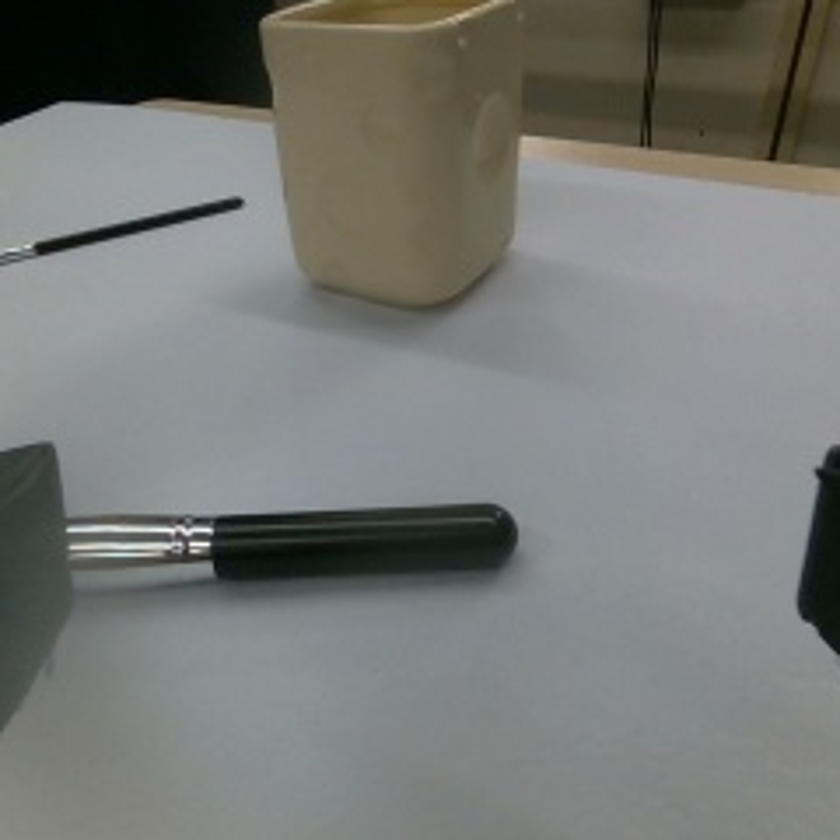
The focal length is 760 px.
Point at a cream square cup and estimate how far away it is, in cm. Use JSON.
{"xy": [397, 71], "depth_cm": 25.4}
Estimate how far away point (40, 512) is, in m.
0.08
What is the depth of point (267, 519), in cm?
20.4
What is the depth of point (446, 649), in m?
0.18
